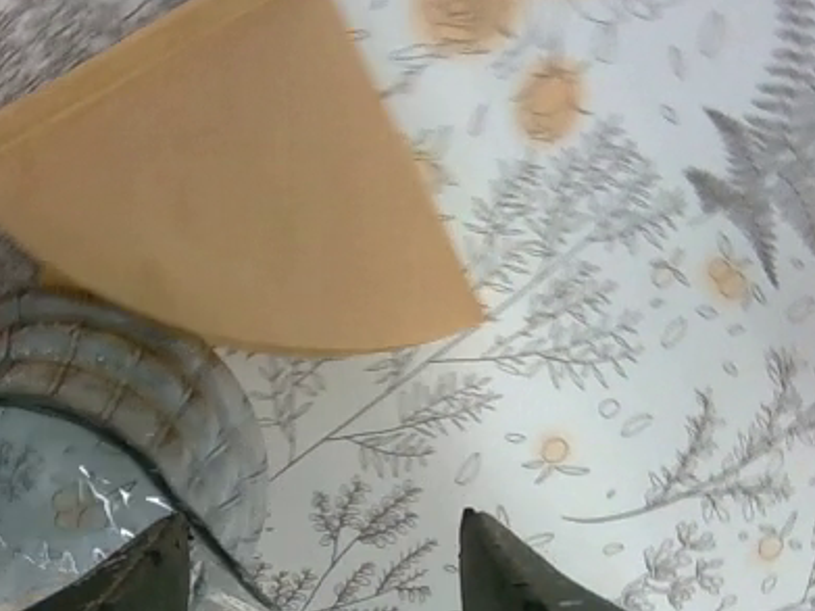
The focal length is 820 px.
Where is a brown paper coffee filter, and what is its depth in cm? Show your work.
Location: (217, 178)
Endpoints: (75, 285), (393, 129)
Apparent size = √((393 - 75)² + (285 - 129)²) = 354 px
Actual size ≈ 9.9 cm
Depth = focal length · actual size / apparent size = 820 · 9.9 / 354 = 22.9 cm
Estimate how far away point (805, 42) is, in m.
0.25
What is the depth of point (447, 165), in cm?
24.4
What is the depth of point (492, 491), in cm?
26.6
